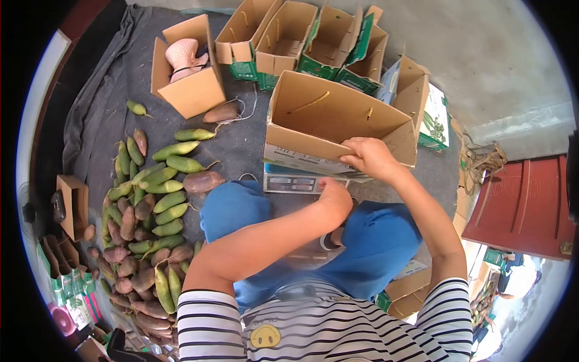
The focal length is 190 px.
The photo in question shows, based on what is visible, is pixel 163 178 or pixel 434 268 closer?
pixel 434 268

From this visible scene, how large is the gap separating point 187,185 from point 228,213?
19.33 inches

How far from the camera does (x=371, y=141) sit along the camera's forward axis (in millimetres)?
323

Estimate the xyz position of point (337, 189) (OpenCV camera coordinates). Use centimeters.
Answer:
(6.7, 2.2, 33.2)

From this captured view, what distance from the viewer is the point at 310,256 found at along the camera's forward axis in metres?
0.737

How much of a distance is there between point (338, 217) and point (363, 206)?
0.347 meters

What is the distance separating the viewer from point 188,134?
0.650 metres

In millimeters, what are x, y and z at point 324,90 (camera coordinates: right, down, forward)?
(58, -205, 403)

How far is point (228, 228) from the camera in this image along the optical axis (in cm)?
26.1

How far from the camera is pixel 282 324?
214mm

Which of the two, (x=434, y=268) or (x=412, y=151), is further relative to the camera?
(x=412, y=151)

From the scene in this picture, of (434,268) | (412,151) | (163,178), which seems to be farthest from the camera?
(163,178)

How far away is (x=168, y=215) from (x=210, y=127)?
42.6 cm

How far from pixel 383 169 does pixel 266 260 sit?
0.250 metres

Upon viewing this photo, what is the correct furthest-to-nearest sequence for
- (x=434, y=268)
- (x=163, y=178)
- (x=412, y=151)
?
1. (x=163, y=178)
2. (x=412, y=151)
3. (x=434, y=268)

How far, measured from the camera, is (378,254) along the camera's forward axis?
1.218 ft

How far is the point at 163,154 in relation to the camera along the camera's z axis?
62.6 centimetres

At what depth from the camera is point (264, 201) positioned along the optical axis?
0.343 metres

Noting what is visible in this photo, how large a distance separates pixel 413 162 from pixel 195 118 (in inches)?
33.03

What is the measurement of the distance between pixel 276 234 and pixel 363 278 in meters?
0.276

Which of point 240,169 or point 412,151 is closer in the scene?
point 412,151

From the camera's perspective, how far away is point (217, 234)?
262 millimetres

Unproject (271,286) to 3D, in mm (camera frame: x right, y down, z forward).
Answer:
(-65, 246, 364)
